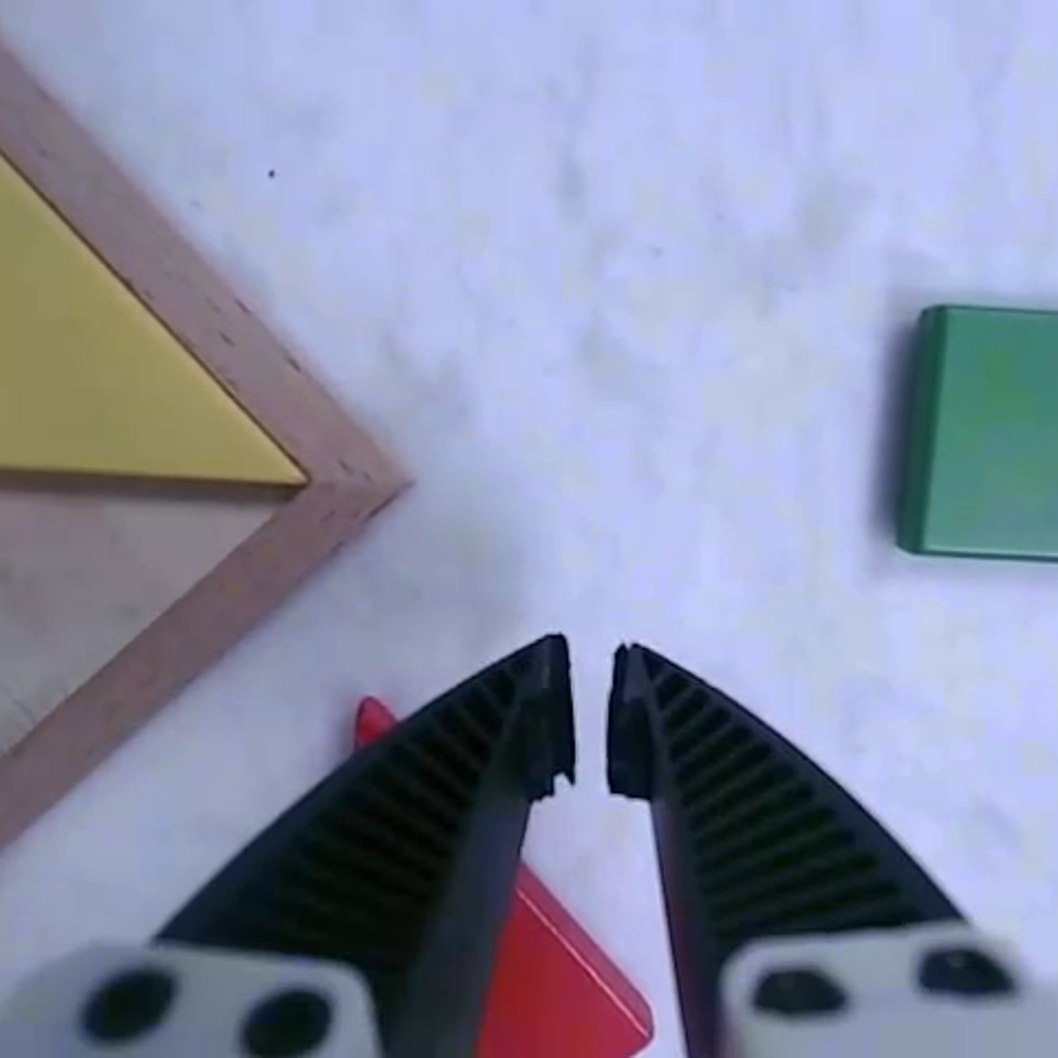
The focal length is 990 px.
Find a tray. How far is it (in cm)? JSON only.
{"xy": [181, 598], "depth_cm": 14.3}
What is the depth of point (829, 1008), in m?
0.07
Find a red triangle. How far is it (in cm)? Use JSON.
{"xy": [565, 970], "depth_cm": 15.0}
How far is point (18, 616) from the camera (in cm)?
14.5
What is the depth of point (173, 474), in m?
0.13
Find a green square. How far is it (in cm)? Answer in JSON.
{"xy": [1043, 433], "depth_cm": 13.8}
